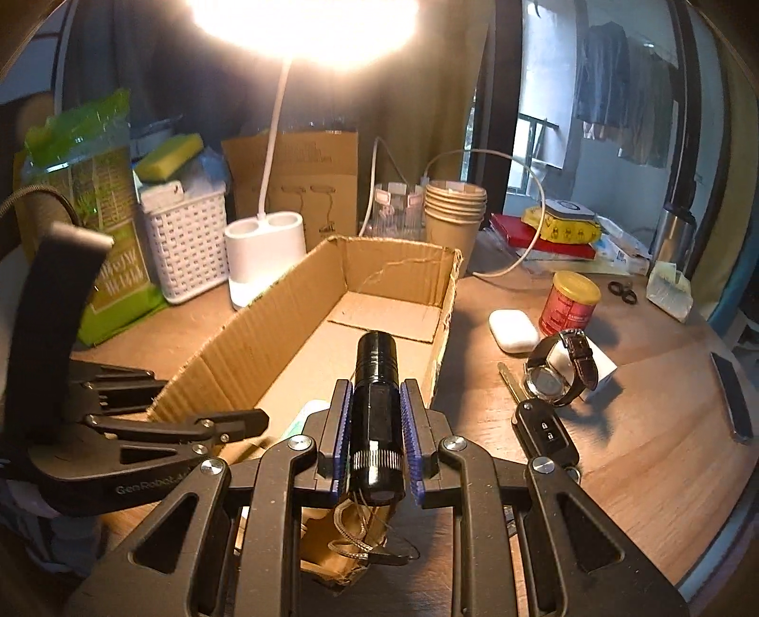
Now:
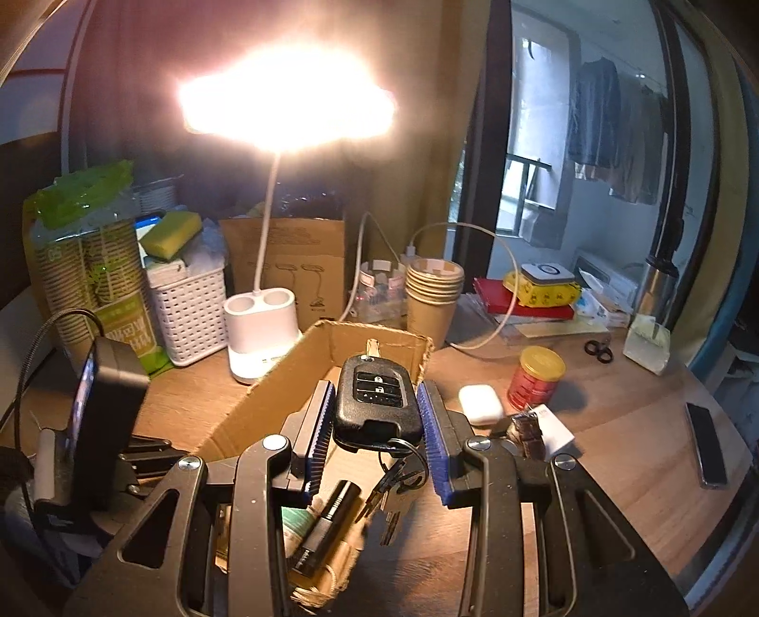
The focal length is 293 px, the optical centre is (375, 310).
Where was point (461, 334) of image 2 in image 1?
[483, 266]
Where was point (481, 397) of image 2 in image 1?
[514, 322]
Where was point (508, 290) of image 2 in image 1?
[528, 225]
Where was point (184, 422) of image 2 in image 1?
[178, 360]
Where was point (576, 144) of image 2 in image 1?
[584, 103]
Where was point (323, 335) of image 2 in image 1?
[336, 253]
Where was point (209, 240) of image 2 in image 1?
[210, 170]
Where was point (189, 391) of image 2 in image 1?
[184, 329]
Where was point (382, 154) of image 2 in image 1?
[394, 81]
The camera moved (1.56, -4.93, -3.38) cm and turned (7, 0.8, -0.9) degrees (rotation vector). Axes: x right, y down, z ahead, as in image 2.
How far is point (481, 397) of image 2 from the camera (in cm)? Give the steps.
Match in image 1: (514, 322)
Lens distortion: too large to triangulate
Depth ≈ 29.3 cm
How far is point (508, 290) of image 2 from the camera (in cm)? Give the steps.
Match in image 1: (528, 225)
Lens distortion: too large to triangulate
Depth ≈ 49.1 cm
